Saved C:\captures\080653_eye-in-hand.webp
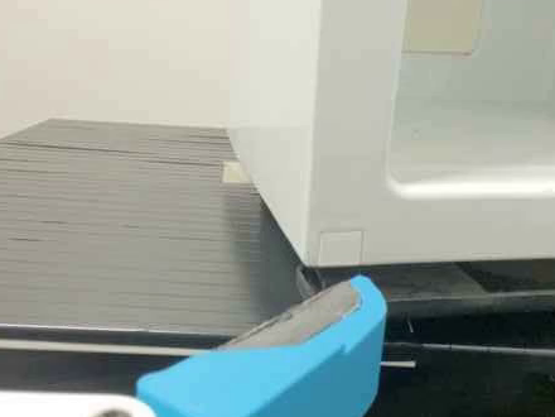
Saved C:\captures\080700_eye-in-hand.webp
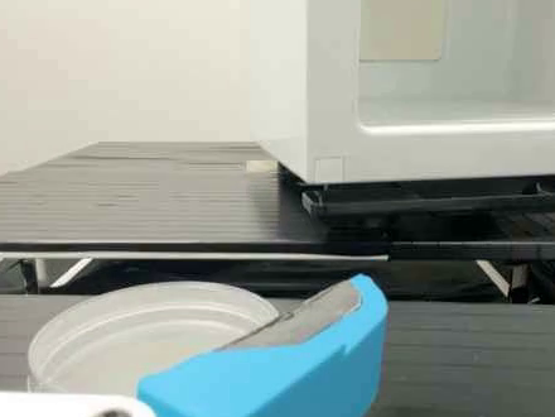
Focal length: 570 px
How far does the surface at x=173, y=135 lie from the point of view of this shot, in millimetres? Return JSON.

{"answer_mm": 895}

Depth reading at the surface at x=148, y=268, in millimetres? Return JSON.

{"answer_mm": 411}

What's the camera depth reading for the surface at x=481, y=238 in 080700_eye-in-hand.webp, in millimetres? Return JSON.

{"answer_mm": 386}

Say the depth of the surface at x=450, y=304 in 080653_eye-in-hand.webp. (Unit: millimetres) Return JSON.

{"answer_mm": 248}

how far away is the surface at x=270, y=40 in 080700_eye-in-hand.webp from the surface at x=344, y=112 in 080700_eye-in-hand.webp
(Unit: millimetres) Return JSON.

{"answer_mm": 130}

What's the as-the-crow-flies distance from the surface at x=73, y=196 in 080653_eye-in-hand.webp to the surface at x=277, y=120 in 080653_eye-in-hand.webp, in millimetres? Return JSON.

{"answer_mm": 262}

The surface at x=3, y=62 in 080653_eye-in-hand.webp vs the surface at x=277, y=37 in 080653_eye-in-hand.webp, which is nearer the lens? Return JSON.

{"answer": "surface at x=277, y=37 in 080653_eye-in-hand.webp"}

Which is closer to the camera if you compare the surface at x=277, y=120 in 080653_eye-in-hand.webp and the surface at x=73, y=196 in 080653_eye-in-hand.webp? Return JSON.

{"answer": "surface at x=277, y=120 in 080653_eye-in-hand.webp"}

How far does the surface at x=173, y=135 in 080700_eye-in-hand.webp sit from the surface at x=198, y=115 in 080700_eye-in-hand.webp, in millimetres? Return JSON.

{"answer_mm": 51}

